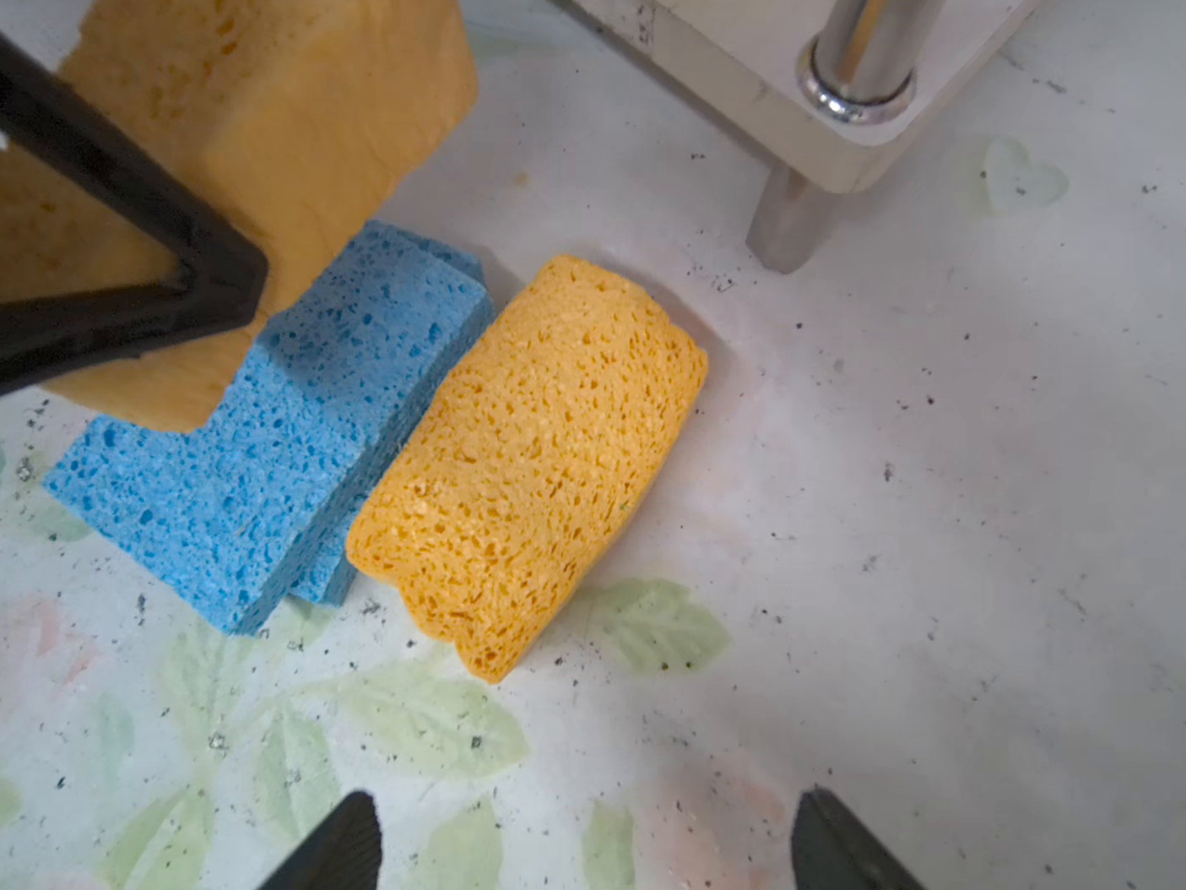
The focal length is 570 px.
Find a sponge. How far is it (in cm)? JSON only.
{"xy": [510, 492], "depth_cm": 15.9}
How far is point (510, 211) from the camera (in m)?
0.22
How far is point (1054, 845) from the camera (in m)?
0.17
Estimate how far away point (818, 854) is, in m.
0.08
